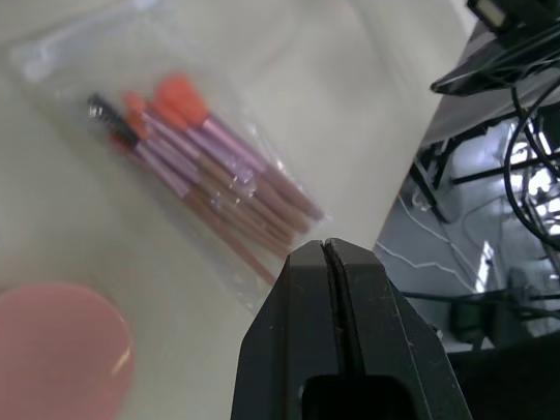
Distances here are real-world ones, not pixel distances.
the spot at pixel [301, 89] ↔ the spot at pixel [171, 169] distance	11.7cm.
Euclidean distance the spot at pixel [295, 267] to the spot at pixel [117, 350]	9.4cm.
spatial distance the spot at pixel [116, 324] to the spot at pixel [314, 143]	16.3cm.
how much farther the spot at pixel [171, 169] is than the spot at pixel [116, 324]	4.1cm.
